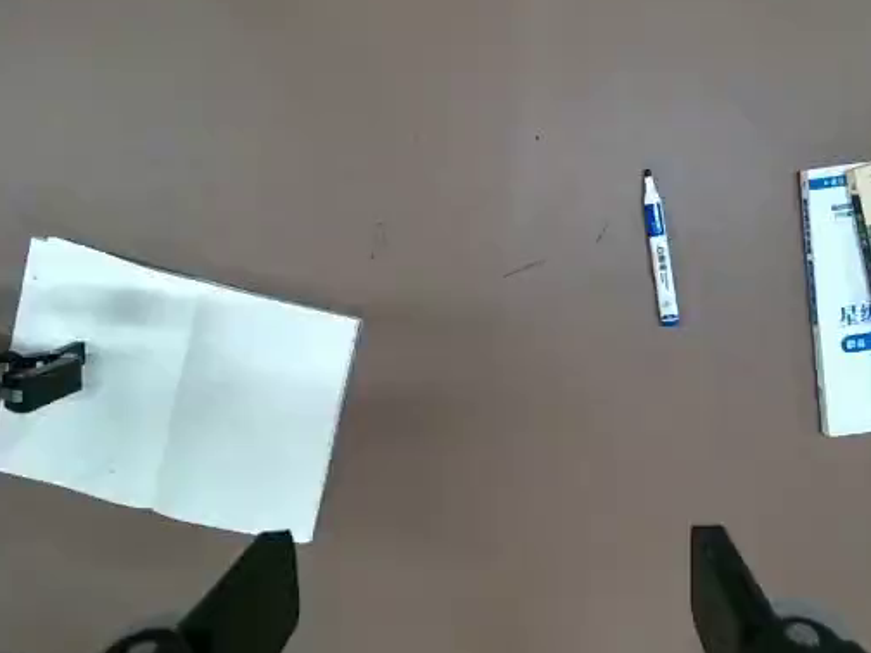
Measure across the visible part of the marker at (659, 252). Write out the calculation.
True span ≈ 13.7 cm
Opposite edges: (647, 169), (670, 325)
Apparent span = √((670 − 647)² + (325 − 169)²) = 158 px
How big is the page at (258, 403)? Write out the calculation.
True span ≈ 20.7 cm
Opposite edges: (231, 529), (280, 303)
Apparent span = √((280 − 231)² + (529 − 303)²) = 231 px
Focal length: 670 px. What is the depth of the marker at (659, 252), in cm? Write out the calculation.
Depth = focal length × true span ÷ apparent span = 670 × 13.7 ÷ 158 = 58.1 cm
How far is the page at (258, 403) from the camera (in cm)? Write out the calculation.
Depth = focal length × true span ÷ apparent span = 670 × 20.7 ÷ 231 = 60.0 cm
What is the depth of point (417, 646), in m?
0.62
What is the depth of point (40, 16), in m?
0.56
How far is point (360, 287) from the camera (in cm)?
58.6
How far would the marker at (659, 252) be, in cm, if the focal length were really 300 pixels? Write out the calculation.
Depth = focal length × true span ÷ apparent span = 300 × 13.7 ÷ 158 = 26.0 cm
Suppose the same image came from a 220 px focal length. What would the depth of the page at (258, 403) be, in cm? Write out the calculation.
Depth = focal length × true span ÷ apparent span = 220 × 20.7 ÷ 231 = 19.7 cm
